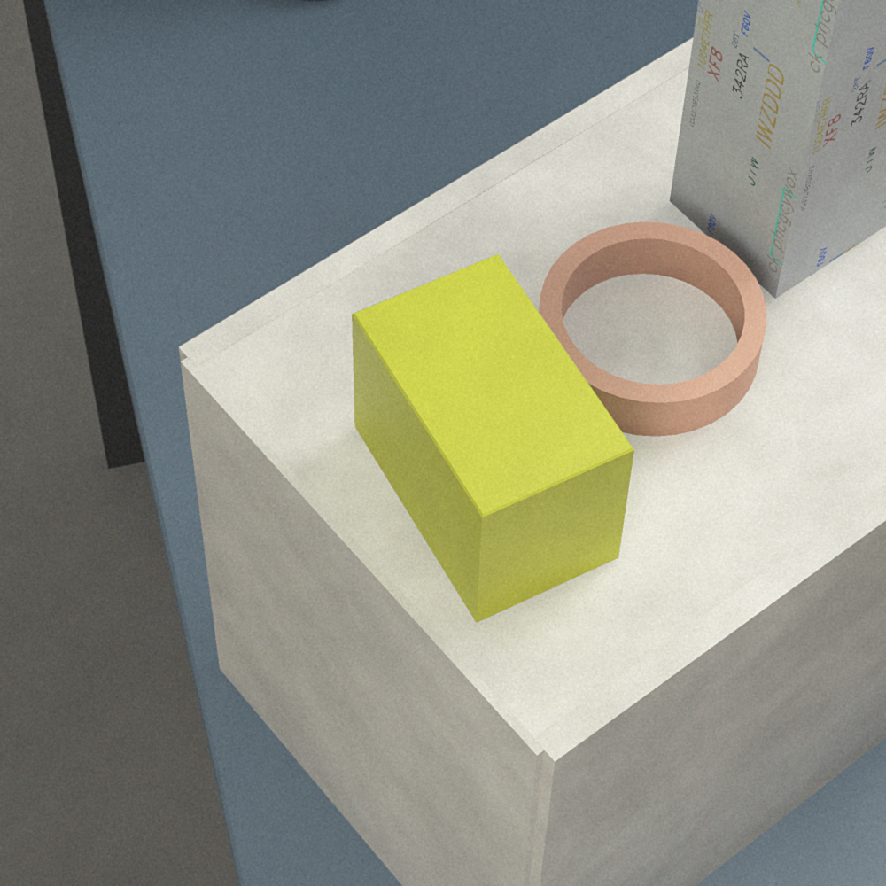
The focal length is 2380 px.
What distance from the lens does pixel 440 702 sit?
95.6 centimetres

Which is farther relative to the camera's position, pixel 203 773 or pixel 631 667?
pixel 203 773

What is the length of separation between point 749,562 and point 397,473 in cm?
14.4

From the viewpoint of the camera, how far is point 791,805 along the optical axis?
3.838ft

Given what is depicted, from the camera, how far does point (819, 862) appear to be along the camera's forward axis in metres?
1.162

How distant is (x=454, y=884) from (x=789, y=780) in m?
0.174

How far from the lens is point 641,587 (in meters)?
0.939

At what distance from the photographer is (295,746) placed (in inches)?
46.30

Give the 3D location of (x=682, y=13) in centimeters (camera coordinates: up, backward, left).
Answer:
(26.7, -148.2, -14.9)

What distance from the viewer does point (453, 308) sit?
3.008 ft

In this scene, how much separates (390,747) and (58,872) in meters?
0.967

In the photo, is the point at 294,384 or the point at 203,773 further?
the point at 203,773

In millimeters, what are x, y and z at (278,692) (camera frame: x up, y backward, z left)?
(-120, -1148, 79)

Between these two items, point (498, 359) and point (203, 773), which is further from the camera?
point (203, 773)

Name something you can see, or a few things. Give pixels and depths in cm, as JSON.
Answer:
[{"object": "box", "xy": [489, 436], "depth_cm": 88.3}]

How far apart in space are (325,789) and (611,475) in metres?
0.348

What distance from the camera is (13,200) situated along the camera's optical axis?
2.340 meters

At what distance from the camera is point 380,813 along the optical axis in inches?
43.91
